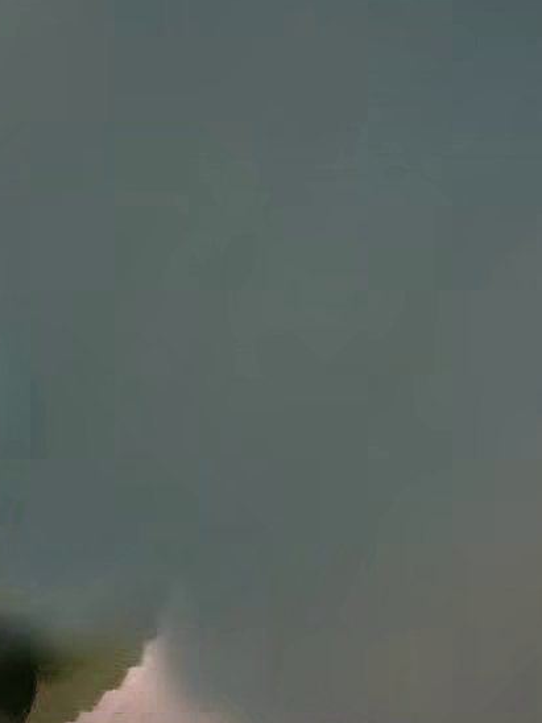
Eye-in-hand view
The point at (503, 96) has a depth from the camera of 9 cm.
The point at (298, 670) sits 11 cm from the camera.
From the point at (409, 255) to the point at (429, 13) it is 4 cm.
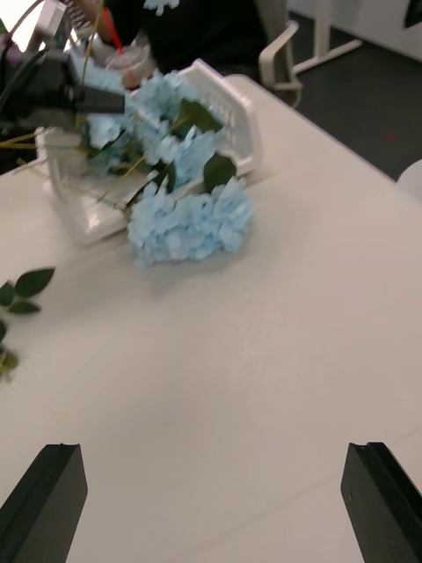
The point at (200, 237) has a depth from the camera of 51 cm.
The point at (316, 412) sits 38 cm from the camera.
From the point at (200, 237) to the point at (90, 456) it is 32 cm.
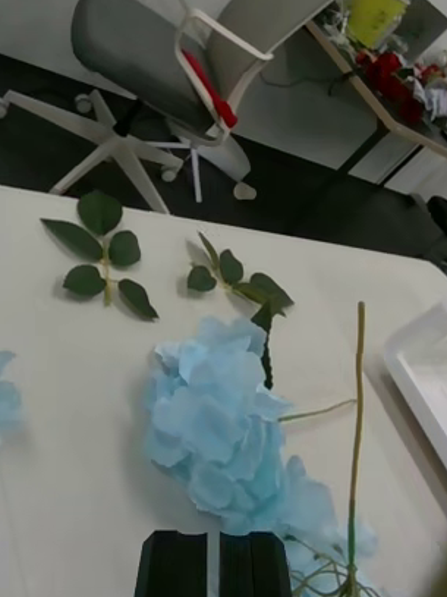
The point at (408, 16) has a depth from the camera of 243 cm.
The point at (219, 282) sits 60 cm from the camera.
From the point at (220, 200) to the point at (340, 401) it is 178 cm.
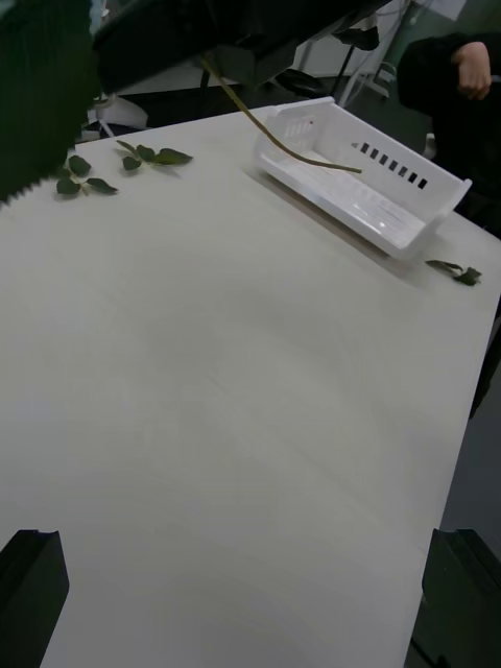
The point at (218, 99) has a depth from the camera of 310 cm.
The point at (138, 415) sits 39 cm from the camera.
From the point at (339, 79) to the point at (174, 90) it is 123 cm.
